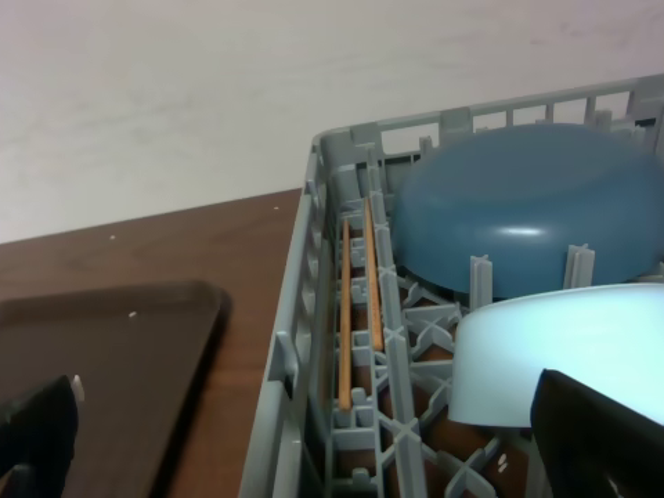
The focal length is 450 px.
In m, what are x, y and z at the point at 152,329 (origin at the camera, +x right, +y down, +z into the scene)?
(-0.163, 0.074, 0.399)

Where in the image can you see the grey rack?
(323, 249)

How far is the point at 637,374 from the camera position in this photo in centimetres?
15.7

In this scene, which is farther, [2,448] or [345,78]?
[345,78]

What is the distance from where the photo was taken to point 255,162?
593 millimetres

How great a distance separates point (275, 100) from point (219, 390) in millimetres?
365

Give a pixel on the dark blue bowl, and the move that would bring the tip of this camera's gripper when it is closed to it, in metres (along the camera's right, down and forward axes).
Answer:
[530, 201], offset (0.129, -0.064, 0.191)

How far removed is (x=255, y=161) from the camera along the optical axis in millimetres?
592

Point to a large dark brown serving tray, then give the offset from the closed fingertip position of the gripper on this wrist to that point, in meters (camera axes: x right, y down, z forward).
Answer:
(33, 361), offset (-0.261, 0.067, 0.289)

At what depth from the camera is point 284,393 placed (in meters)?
0.20

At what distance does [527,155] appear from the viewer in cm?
33.6

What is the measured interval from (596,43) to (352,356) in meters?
0.48

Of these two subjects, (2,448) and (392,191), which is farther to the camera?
(392,191)

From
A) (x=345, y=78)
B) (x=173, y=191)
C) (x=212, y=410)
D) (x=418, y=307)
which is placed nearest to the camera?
(x=212, y=410)

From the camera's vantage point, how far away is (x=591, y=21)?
52.0 centimetres

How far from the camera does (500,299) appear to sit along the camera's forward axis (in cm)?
29.3

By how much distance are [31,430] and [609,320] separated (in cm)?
17.8

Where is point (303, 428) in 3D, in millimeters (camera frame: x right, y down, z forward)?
(-13, 84, 209)

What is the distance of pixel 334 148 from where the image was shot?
0.49 m

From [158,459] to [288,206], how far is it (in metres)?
0.36
